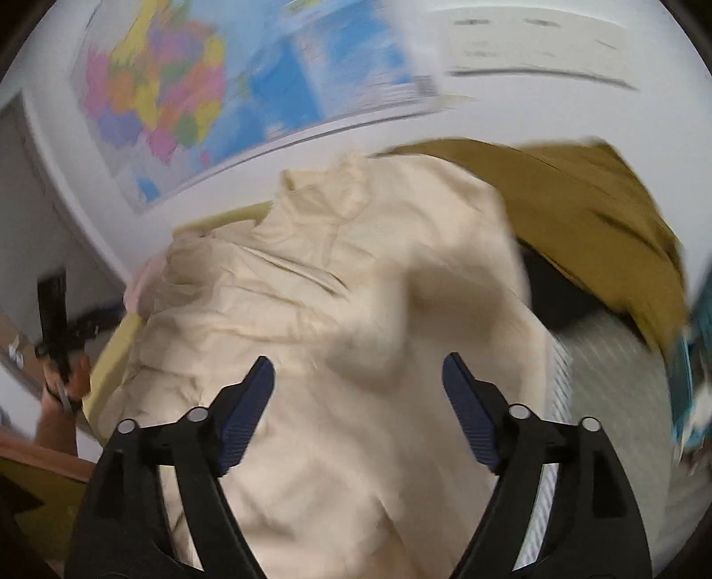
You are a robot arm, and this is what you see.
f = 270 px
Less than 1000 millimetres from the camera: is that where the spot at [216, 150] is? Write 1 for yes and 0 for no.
1
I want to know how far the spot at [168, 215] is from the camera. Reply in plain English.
Somewhere near 662 millimetres.
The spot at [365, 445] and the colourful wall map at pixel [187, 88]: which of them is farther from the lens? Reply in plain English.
The colourful wall map at pixel [187, 88] is more distant.
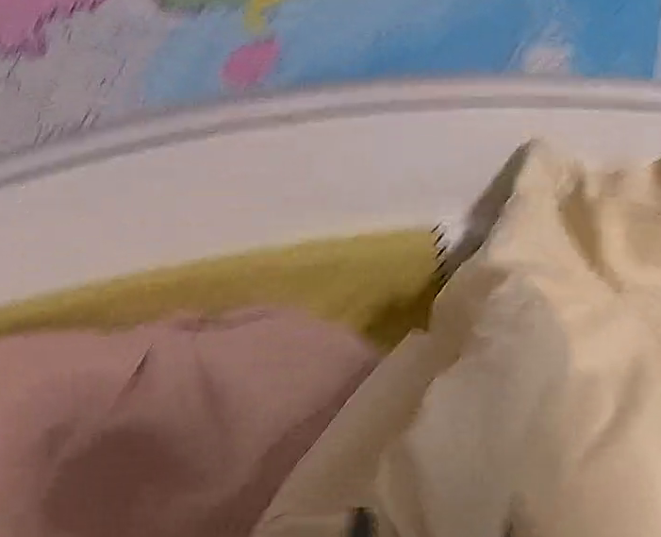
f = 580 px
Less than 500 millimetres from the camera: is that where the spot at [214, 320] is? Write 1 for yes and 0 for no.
1
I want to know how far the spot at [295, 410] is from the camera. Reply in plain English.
Somewhere near 264 millimetres.
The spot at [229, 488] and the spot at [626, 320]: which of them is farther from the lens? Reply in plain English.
The spot at [626, 320] is more distant.
